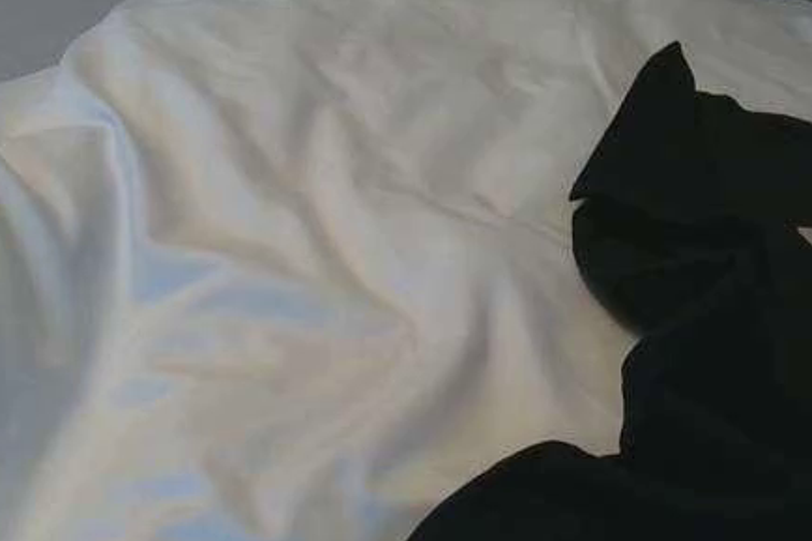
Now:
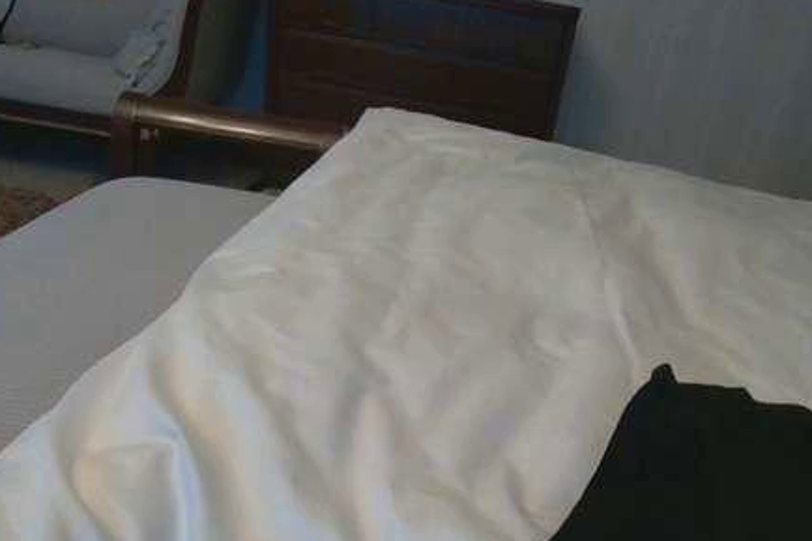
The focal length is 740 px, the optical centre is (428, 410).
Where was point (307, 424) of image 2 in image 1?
[259, 125]
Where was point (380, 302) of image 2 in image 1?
[336, 28]
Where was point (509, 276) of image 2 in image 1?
[477, 21]
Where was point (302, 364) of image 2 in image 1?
[250, 73]
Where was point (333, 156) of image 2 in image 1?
out of view
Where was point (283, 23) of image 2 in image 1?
out of view
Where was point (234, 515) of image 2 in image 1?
[181, 199]
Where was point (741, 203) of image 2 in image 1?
out of view
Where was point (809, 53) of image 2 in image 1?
out of view
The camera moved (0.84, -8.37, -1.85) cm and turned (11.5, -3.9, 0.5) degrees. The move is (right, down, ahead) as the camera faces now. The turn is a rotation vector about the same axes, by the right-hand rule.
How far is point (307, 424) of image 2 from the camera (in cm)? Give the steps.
In image 1: (259, 125)
Lens distortion: small
With the camera's turn undone = (259, 125) rotated by (-11.5, 3.9, -0.5) degrees = (317, 289)
Shift in y = 289 - 424 = -135 px
Pixels from centre = 289 - 410 = -121 px
Depth = (focal length * move down - pixels from centre * move ahead) / shift = (740 * (-8.37) - (-121) * (-1.85)) / (-135) = (-6193.8 - 223.85) / (-135) = -6417.65 / (-135) = 47.5 cm
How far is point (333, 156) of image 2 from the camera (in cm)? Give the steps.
In image 1: out of view, so can't triangulate
Estimated depth ≈ 119.2 cm
